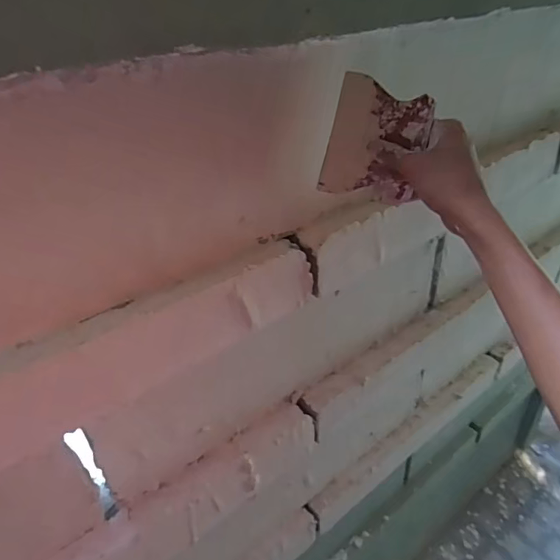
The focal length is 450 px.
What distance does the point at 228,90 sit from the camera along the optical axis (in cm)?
40.5

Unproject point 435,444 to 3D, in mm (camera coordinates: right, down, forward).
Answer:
(405, 430, 1167)

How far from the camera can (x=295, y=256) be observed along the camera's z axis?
49.5cm

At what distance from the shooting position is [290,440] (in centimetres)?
63.3

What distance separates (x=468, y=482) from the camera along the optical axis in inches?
63.56

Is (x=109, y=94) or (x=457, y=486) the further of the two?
(x=457, y=486)

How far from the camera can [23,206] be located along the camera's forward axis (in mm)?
349

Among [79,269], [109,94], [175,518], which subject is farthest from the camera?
[175,518]

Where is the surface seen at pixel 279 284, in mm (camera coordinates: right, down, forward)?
(0, 5, 497)

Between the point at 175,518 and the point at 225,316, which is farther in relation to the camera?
the point at 175,518

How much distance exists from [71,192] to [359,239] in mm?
323

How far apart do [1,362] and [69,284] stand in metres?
0.082

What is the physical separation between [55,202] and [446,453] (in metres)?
1.200

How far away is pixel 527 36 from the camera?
66.0 cm

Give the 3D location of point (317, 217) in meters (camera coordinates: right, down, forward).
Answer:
(0.046, -0.077, 0.547)

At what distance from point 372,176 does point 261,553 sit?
64.7 centimetres

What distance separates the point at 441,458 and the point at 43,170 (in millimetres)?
1221

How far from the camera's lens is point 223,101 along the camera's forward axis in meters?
0.409

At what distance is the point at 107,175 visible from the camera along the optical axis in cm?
37.4

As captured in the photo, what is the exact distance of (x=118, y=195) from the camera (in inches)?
15.23

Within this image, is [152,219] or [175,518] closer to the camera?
[152,219]

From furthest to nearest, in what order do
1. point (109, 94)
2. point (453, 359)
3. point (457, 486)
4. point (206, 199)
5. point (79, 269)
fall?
point (457, 486) > point (453, 359) > point (206, 199) > point (79, 269) > point (109, 94)

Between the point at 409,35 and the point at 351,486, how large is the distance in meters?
0.765
